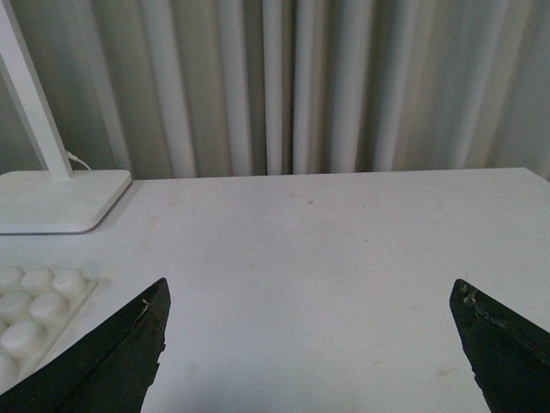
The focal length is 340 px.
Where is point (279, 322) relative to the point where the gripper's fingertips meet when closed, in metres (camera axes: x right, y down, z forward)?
(-0.004, 0.082, 0.219)

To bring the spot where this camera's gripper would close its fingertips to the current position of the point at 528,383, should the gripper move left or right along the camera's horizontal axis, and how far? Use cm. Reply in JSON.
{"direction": "right", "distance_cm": 4.7}

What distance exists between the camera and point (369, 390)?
260mm

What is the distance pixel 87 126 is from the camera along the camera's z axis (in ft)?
1.997

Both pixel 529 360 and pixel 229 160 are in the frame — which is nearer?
pixel 529 360

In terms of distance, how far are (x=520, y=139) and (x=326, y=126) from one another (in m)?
0.372

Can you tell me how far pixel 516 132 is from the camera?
2.083 feet

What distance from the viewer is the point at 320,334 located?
0.307 m

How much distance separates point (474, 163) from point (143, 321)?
720mm

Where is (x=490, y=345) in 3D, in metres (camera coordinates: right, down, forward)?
(0.053, 0.033, 0.083)

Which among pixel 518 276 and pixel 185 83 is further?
pixel 185 83

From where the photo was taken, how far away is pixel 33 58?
53.4 centimetres

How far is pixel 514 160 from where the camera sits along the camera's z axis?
2.160 feet

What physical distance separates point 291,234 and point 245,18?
332 millimetres

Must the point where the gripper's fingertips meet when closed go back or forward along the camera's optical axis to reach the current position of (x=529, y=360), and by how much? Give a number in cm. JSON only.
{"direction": "back", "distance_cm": 2.8}

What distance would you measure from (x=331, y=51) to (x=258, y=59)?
117 millimetres

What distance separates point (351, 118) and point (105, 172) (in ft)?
1.388

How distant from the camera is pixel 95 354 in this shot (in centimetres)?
6.7

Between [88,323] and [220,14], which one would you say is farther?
[220,14]

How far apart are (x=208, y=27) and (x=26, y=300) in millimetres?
450

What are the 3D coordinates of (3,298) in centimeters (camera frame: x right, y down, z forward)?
(-24.9, 8.1, 30.9)

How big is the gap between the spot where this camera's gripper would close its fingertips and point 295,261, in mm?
301

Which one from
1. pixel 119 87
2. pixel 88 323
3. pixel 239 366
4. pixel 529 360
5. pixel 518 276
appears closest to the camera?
pixel 529 360

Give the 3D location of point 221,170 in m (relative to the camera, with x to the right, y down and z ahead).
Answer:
(-0.105, -0.077, 0.665)

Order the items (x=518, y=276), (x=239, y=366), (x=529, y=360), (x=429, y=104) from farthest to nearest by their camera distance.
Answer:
1. (x=429, y=104)
2. (x=518, y=276)
3. (x=239, y=366)
4. (x=529, y=360)

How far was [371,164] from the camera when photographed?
0.629m

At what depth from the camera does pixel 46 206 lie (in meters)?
0.479
